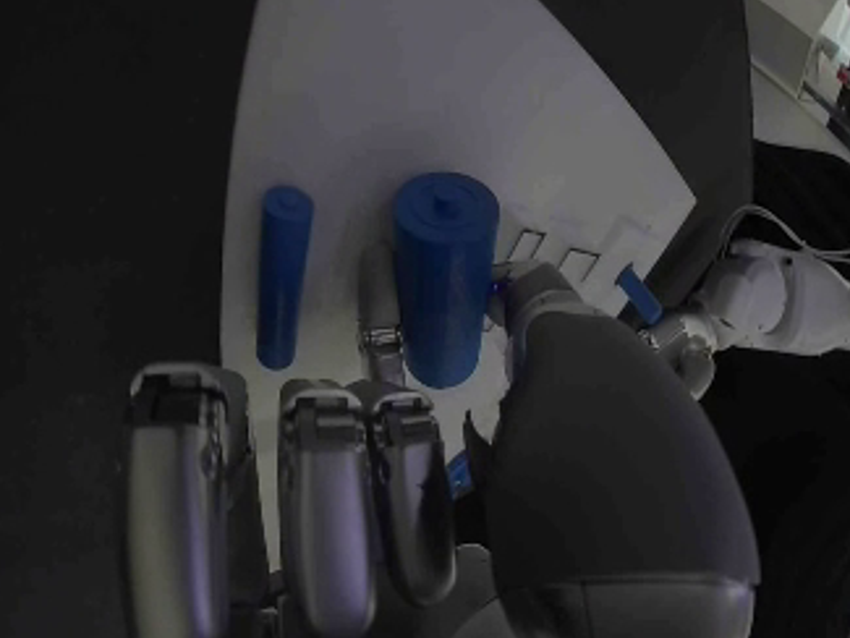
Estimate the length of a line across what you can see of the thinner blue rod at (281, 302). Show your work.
True size ≈ 4.9 cm
Edges: (278, 370), (288, 187)
Apparent size = sqrt((288 - 278)^2 + (370 - 187)^2) = 183 px
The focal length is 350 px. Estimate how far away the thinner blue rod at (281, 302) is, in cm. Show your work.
Depth = focal length * true size / apparent size = 350 * 4.9 / 183 = 9.4 cm
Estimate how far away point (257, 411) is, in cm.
14.1
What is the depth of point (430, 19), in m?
0.084
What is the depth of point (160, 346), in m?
0.096
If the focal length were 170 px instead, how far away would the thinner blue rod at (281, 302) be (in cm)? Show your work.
Depth = focal length * true size / apparent size = 170 * 4.9 / 183 = 4.6 cm
